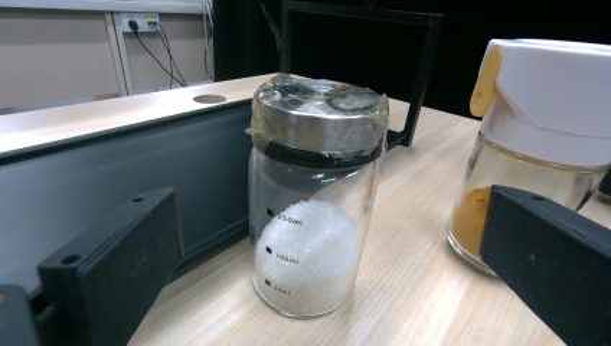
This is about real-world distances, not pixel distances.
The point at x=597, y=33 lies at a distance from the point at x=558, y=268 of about 39.4 in.
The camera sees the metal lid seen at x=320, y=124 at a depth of 4.3 in.
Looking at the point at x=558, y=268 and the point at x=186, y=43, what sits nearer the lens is the point at x=558, y=268.
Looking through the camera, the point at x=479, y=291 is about 7.0 in away.
